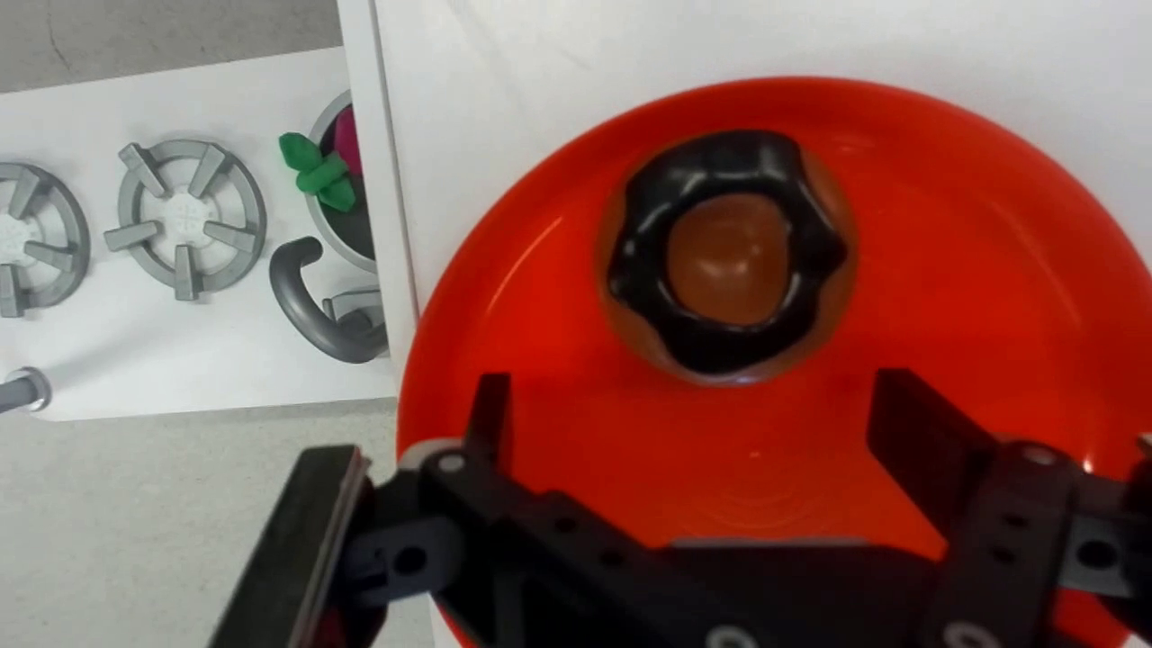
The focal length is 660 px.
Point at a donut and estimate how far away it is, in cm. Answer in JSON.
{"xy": [728, 259], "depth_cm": 14.8}
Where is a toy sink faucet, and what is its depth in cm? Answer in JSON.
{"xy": [310, 310], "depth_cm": 42.9}
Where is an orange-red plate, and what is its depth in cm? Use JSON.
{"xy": [972, 297], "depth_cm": 16.3}
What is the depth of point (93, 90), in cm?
57.0
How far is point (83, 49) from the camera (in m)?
1.02
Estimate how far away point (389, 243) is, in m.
0.19
